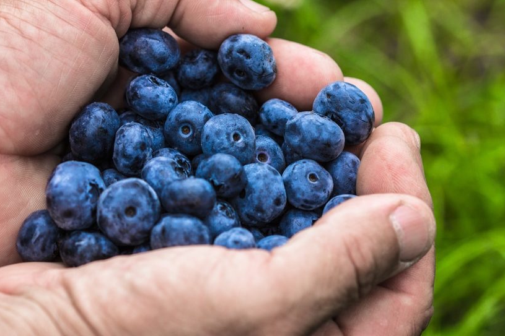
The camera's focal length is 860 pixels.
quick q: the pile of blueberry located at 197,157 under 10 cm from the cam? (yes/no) no
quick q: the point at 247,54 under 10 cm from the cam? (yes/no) no
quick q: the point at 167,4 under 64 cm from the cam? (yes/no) yes
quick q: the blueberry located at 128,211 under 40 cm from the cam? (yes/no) yes
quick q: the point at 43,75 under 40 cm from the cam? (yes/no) yes
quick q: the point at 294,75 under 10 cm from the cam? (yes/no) no
